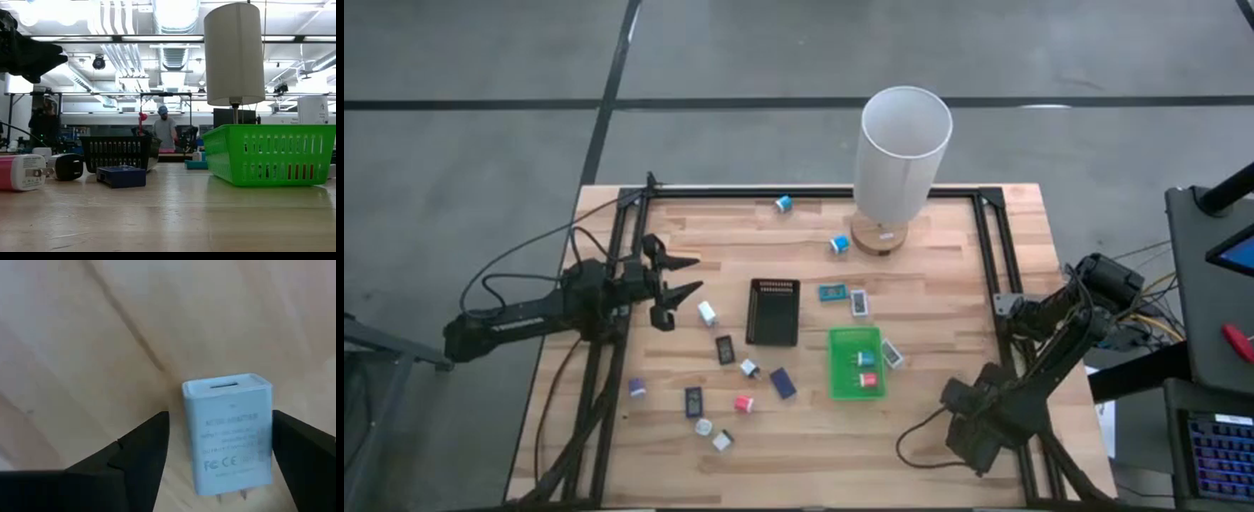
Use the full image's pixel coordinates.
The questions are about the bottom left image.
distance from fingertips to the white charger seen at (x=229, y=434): 2.1cm
